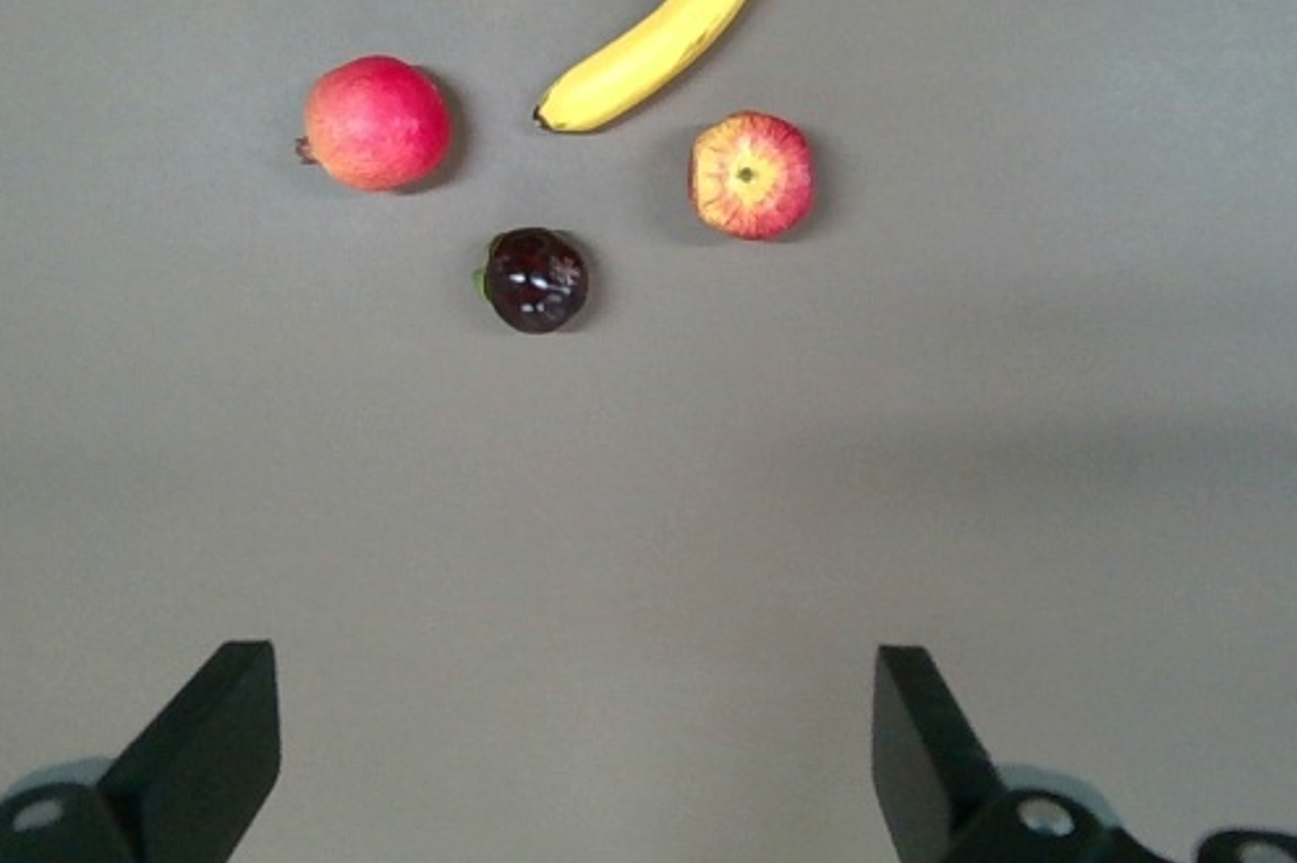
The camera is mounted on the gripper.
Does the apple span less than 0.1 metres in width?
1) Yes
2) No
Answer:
1
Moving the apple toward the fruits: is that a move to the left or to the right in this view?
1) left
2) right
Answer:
1
